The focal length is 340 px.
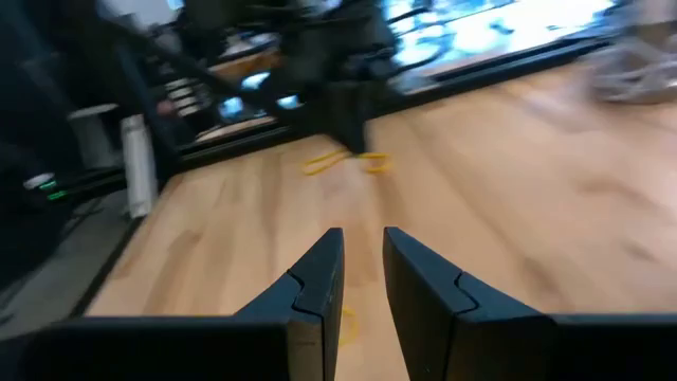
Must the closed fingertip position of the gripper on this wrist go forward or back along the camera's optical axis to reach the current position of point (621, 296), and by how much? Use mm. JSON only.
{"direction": "forward", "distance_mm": 99}

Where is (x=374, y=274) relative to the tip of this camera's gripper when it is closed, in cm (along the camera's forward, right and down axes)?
(16.3, 2.0, 5.0)

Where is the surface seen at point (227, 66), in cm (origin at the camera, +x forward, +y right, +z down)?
(145.1, -45.8, -51.4)

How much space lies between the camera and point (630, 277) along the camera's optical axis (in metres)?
0.22

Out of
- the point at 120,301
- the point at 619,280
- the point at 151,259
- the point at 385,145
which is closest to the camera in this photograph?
the point at 619,280

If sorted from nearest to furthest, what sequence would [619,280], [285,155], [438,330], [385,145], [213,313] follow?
[438,330] < [619,280] < [213,313] < [385,145] < [285,155]

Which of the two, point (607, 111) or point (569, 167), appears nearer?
point (569, 167)

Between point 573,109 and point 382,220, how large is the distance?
0.940 ft

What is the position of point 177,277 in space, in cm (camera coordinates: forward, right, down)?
(33.0, -15.3, 8.6)

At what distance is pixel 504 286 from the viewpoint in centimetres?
23.4

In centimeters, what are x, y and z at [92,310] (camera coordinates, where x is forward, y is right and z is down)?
(32.0, -22.9, 11.5)

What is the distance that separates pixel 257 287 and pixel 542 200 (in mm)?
255

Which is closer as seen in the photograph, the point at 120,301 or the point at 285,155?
the point at 120,301

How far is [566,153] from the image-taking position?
0.34 metres

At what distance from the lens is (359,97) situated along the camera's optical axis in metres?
0.35

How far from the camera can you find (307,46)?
332mm

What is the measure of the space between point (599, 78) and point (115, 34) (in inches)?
24.51

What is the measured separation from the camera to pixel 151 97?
0.51 metres

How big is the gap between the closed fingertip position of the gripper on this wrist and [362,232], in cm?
21.3

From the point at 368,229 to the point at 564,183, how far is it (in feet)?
0.59

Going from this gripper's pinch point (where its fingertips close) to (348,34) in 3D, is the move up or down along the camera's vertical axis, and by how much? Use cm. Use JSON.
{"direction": "up", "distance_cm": 16.5}

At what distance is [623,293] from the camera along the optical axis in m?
0.21

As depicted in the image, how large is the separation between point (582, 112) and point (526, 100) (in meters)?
0.08

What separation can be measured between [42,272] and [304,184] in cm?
236.7

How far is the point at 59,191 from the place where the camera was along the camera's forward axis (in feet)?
1.87

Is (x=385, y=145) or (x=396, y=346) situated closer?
(x=396, y=346)

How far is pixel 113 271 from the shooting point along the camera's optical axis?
36.6cm
